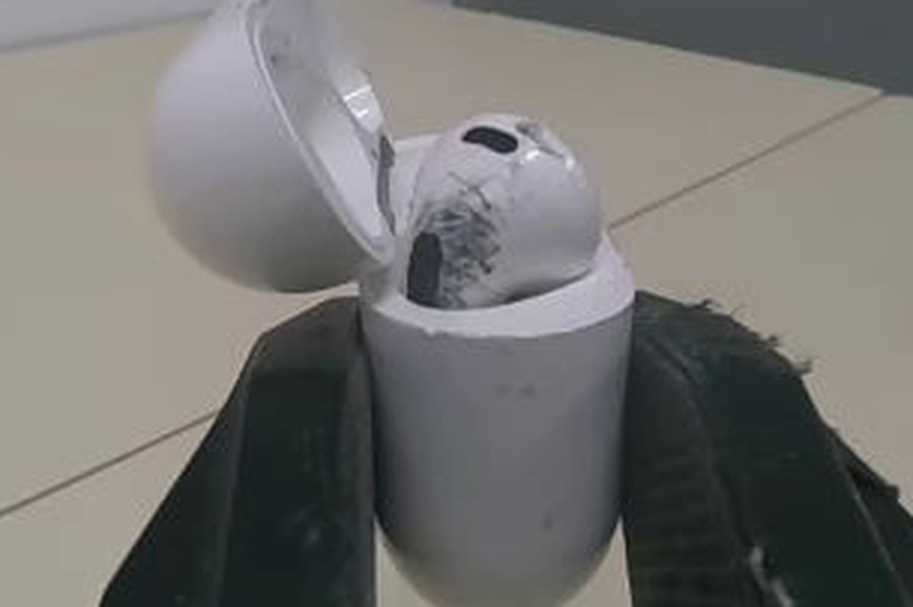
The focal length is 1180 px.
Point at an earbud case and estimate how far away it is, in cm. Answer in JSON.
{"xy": [279, 177], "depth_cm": 7.7}
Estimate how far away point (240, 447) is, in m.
0.070
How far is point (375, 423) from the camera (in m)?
0.084
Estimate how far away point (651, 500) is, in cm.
7.9
